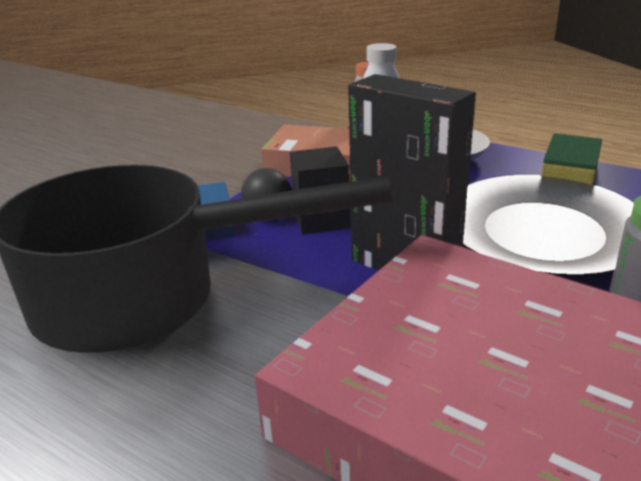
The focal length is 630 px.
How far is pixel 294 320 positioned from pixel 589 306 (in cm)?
23.9

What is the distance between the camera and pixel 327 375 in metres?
0.403

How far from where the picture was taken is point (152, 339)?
1.752 feet

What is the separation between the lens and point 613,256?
1.946 feet

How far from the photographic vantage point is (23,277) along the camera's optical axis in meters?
0.498

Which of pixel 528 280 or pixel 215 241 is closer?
pixel 528 280

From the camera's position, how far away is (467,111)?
50.6 centimetres

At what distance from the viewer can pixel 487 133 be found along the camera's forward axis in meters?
2.793

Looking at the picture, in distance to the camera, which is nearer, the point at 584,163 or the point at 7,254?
the point at 7,254

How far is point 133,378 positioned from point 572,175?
1.749ft

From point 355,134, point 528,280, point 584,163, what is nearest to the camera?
point 528,280

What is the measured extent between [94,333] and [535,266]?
1.272ft

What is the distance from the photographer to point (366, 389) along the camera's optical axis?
15.36 inches

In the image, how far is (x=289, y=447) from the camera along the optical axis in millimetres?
418

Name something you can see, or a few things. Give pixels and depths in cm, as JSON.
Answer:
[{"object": "block", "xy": [319, 173], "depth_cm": 64.6}, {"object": "box", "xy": [416, 159], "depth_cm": 52.6}, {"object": "plate", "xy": [546, 222], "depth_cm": 67.0}]

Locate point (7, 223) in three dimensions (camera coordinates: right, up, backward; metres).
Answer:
(-0.270, 0.014, -0.555)

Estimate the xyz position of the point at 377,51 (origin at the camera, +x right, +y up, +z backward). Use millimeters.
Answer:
(57, 191, -638)

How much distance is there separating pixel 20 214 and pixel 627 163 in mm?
2408
